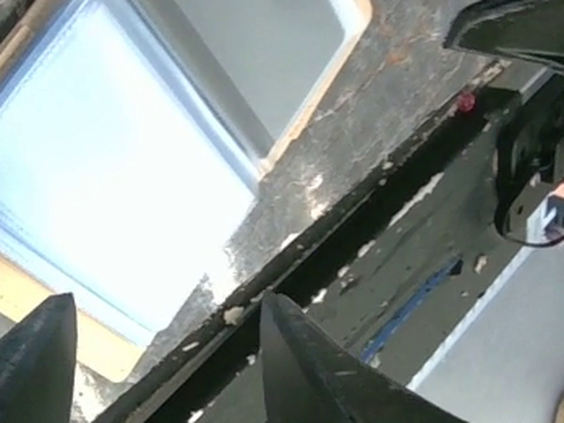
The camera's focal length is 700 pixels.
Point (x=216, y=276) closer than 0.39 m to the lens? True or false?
true
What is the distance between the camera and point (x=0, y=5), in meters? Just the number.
0.154
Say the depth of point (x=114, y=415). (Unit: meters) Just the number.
0.233
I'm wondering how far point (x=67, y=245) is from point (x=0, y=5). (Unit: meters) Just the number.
0.062
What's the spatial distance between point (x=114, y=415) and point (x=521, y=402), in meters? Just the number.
0.433
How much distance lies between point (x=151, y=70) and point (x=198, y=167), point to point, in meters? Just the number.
0.037
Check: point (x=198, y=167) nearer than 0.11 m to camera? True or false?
false
